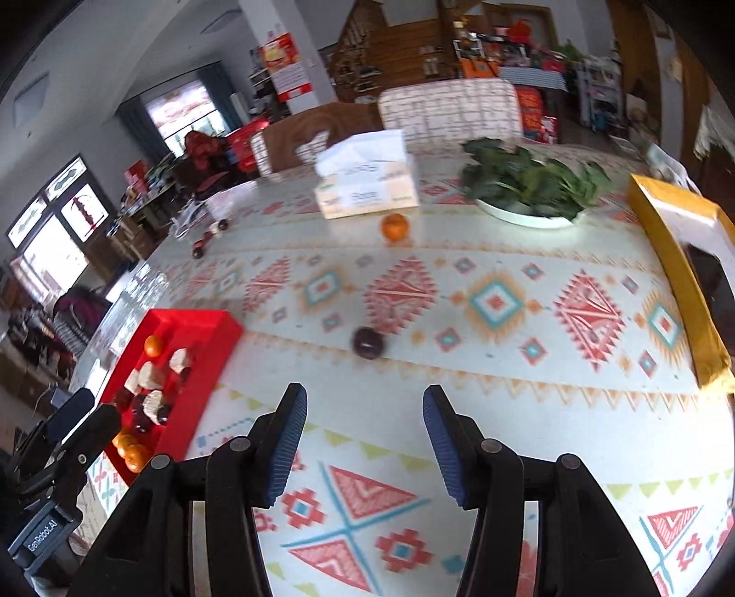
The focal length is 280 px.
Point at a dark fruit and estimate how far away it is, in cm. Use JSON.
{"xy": [368, 345], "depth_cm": 21.9}
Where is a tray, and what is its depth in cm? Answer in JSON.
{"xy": [218, 334], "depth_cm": 27.4}
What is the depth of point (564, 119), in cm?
209.4
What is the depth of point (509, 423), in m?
0.164
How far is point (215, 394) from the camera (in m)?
0.263
